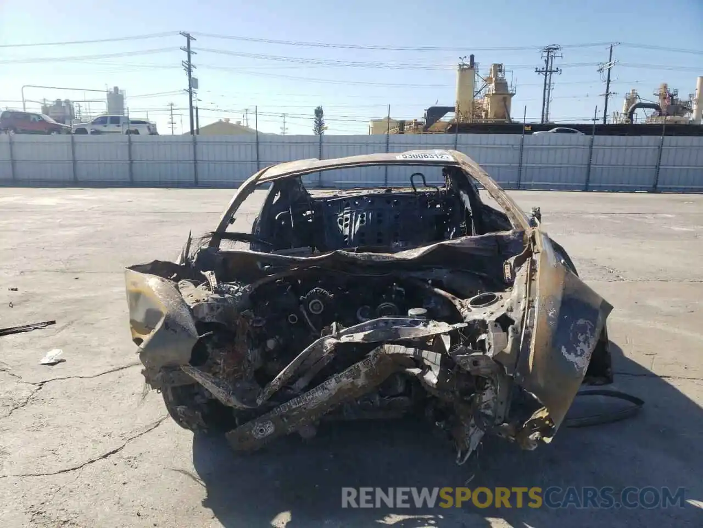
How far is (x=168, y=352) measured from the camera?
2494 millimetres

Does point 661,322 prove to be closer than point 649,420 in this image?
No

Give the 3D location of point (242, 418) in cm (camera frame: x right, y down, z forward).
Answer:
(-61, 87, 294)

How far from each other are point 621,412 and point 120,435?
10.5 feet

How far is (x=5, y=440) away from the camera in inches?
127

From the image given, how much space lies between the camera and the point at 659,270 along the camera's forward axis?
7.36 m

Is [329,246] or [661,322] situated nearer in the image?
[329,246]

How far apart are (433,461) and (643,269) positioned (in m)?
5.90

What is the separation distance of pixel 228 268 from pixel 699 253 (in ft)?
27.4

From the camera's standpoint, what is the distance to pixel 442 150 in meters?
4.53

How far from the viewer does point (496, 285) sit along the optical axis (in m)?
3.16

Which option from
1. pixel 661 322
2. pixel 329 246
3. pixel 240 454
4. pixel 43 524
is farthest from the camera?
pixel 661 322

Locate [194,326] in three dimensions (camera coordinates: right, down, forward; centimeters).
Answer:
(-76, 30, 254)

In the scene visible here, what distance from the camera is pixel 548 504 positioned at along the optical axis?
2.60m

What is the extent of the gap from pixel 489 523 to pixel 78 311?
4.89 metres

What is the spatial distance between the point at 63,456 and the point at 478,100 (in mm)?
28456

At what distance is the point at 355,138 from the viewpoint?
2233cm

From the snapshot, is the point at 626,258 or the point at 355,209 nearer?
the point at 355,209

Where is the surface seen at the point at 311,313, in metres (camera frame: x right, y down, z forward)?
(-0.24, 0.29, 3.13)

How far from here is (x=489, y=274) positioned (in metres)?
3.22

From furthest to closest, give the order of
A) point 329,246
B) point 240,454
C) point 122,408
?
1. point 329,246
2. point 122,408
3. point 240,454

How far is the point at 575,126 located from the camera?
82.7 ft

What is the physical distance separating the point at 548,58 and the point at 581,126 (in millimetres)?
15413
